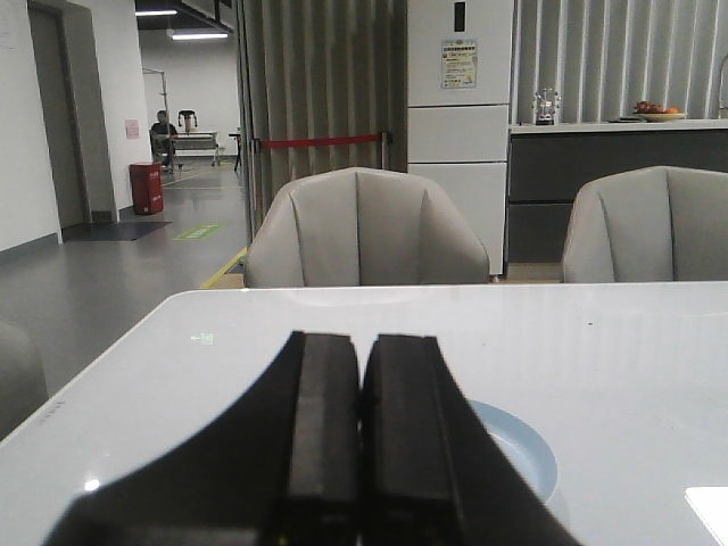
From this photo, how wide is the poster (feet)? 0.6ft.
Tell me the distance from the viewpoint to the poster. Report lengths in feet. 9.7ft.
